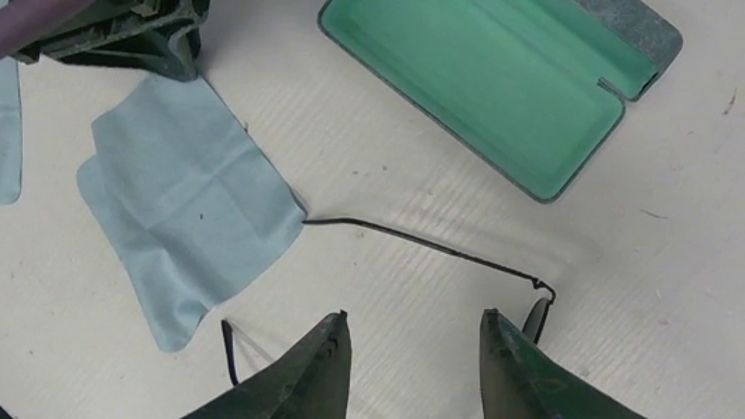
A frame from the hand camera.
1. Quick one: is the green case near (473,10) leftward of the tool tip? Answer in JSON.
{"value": false}
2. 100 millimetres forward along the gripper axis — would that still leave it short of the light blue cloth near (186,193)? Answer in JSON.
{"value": true}
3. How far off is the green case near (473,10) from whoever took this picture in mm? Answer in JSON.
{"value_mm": 328}
